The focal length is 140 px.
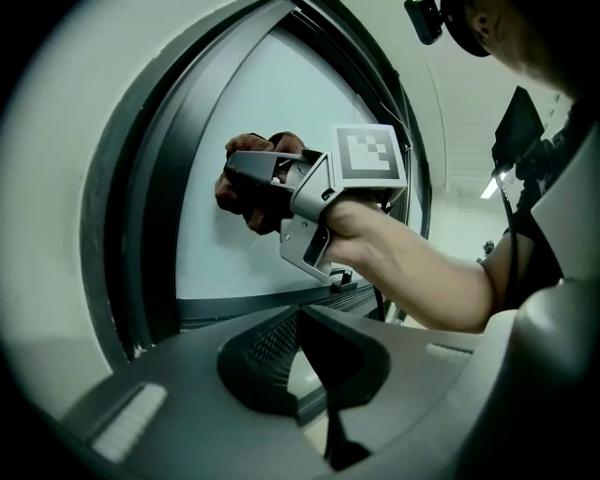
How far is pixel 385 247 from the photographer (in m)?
0.12

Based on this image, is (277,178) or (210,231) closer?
(277,178)

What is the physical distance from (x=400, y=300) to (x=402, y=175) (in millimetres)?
121

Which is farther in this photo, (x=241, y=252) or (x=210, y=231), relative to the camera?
(x=241, y=252)

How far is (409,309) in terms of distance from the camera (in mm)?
119

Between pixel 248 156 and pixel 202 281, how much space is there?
19.9 centimetres

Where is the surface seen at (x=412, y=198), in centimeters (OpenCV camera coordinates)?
(62.1, -22.4, 65.3)

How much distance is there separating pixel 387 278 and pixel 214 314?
0.23 m

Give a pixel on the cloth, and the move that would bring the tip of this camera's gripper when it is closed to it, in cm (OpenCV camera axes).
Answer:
[246, 202], offset (-7.7, -10.0, 6.1)

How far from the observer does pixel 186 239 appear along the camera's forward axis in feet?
0.59

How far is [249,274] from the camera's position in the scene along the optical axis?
0.819 ft

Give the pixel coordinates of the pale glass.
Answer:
(273,95)

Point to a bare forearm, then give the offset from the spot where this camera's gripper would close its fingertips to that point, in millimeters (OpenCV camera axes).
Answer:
(422, 267), offset (108, -26, -1)

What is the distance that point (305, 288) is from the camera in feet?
1.13

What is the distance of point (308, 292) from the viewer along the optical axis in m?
0.33

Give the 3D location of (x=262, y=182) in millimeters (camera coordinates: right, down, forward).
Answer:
(-38, -58, 137)

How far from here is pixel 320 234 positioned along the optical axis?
0.14m

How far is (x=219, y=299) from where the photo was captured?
0.700 ft

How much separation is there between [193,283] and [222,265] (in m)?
0.06
